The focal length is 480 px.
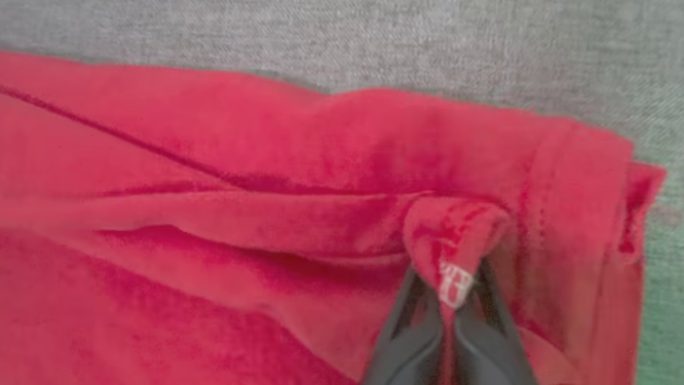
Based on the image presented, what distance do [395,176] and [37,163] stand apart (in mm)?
92

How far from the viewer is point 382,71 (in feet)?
0.402

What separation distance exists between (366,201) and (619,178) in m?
0.053

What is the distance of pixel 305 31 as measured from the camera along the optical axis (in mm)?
131

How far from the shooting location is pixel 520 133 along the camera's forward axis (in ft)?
0.312

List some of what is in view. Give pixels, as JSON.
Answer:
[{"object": "white label", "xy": [454, 285]}]

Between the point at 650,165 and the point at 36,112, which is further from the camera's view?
the point at 36,112

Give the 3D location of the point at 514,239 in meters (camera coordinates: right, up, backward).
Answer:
(0.035, -0.010, -0.094)

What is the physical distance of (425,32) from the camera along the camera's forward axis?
0.120 meters

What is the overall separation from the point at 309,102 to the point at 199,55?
0.042 m

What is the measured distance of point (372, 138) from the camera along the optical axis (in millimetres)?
106

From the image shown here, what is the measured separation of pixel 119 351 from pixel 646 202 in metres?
0.134

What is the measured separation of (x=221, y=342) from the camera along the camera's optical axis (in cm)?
12.5

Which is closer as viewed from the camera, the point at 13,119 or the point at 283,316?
the point at 283,316

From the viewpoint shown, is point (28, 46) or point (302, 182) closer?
point (302, 182)

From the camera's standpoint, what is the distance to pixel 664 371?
0.318 feet

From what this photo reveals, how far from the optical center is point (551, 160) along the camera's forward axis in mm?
91

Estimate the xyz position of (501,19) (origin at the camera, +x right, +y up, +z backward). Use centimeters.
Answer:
(4.0, 4.4, -11.4)
